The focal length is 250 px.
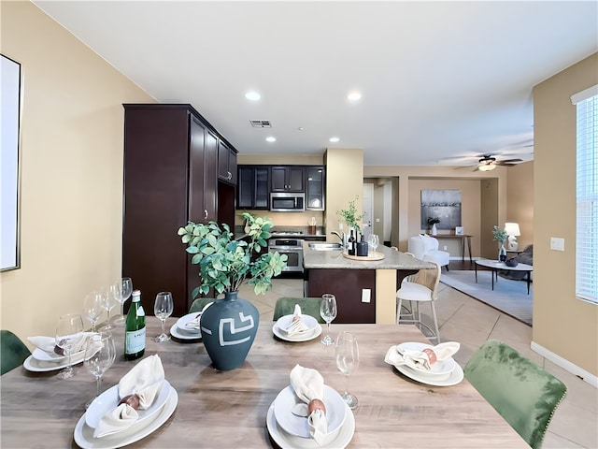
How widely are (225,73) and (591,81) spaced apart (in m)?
3.15

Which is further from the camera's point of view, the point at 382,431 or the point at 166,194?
the point at 166,194

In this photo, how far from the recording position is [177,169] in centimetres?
260

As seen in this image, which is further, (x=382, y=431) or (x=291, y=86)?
(x=291, y=86)

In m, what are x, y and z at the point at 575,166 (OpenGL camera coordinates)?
(2.42, 0.51, -2.21)

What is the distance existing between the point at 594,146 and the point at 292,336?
2.87 meters

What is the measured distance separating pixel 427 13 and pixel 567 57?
150 cm

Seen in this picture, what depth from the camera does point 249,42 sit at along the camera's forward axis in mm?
1964

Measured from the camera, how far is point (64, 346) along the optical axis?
0.96 metres

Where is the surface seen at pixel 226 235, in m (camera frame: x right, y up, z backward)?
(-0.31, -0.05, -1.07)

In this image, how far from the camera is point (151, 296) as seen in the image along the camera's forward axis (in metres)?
2.59

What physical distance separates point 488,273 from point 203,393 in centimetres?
718

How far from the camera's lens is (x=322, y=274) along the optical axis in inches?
97.0

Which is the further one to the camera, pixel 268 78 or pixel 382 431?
pixel 268 78

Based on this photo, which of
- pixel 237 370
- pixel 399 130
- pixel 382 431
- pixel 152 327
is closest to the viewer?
pixel 382 431

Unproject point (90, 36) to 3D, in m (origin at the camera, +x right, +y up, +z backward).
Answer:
(-1.60, 1.44, -1.94)

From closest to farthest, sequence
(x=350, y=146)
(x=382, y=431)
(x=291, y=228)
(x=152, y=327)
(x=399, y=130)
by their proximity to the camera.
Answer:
(x=382, y=431) < (x=152, y=327) < (x=399, y=130) < (x=350, y=146) < (x=291, y=228)

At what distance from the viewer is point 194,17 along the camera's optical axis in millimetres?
1711

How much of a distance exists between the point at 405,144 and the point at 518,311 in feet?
10.4

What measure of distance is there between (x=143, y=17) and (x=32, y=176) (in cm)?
129

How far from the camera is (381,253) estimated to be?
3.01 meters

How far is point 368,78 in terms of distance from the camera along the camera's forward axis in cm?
246

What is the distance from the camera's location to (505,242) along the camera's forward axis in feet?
21.3
